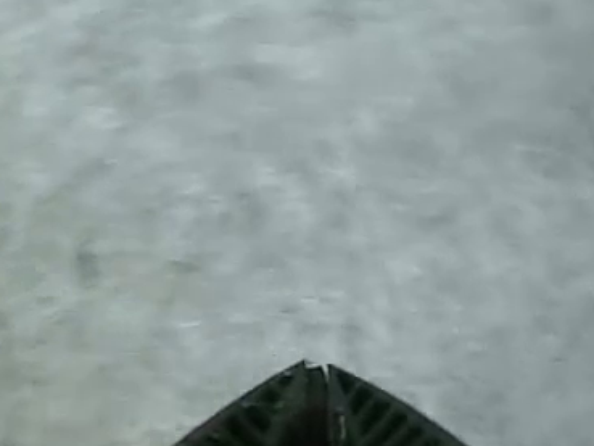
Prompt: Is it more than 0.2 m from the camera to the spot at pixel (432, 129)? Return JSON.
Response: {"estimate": true}

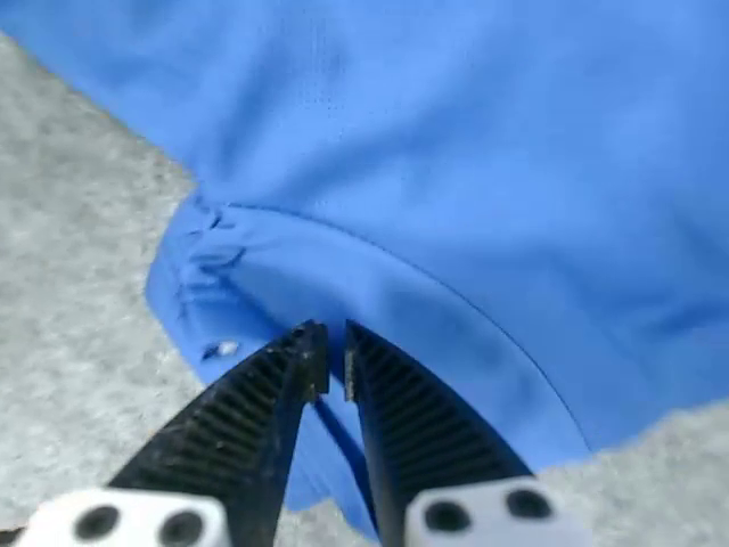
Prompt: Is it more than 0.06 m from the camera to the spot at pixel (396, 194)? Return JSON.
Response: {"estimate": true}

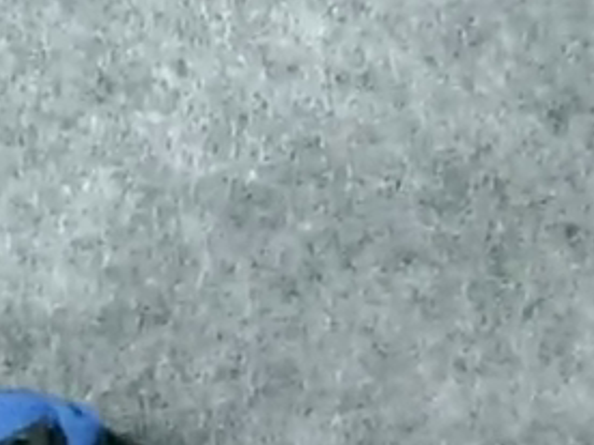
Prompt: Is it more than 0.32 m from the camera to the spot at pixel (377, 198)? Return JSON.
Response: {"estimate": false}

